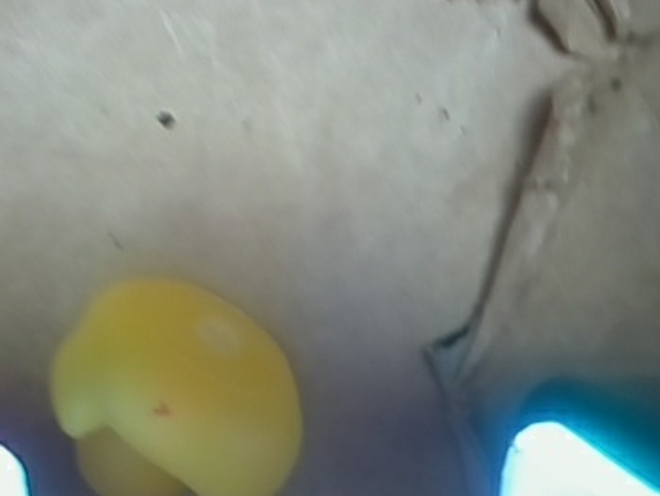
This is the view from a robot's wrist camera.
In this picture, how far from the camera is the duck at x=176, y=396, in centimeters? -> roughly 7.8 cm
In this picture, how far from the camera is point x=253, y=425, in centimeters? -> roughly 8.3 cm
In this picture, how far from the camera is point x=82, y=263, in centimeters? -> roughly 8.8 cm
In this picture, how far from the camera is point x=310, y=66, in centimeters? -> roughly 9.0 cm
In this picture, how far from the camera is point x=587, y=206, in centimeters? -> roughly 9.8 cm
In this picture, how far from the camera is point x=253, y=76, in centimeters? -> roughly 8.9 cm
